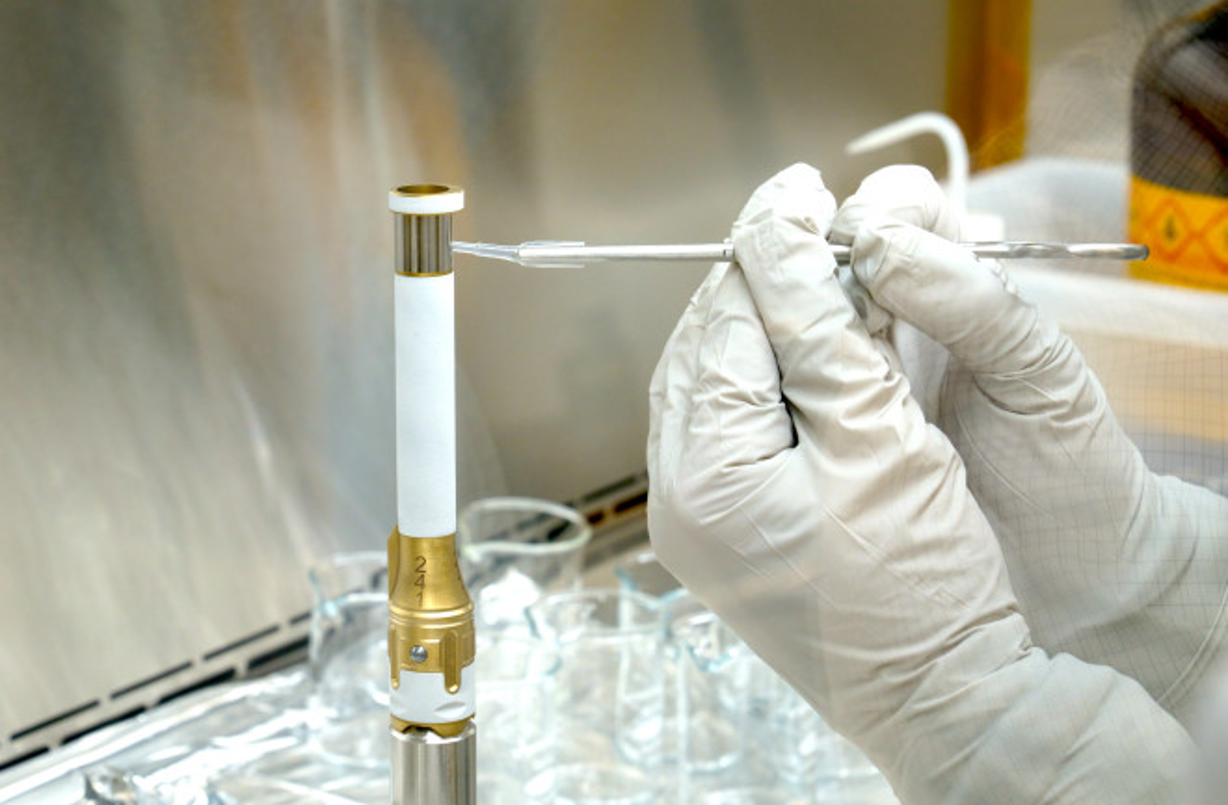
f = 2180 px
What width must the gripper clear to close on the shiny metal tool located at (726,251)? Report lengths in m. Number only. 0.004
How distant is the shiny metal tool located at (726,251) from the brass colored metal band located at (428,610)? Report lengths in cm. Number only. 11.7
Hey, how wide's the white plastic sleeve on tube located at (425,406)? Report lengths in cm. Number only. 1.4
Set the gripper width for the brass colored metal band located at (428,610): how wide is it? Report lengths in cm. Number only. 2.1
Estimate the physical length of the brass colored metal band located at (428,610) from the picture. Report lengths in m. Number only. 0.040
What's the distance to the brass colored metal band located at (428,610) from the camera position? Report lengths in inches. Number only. 21.7
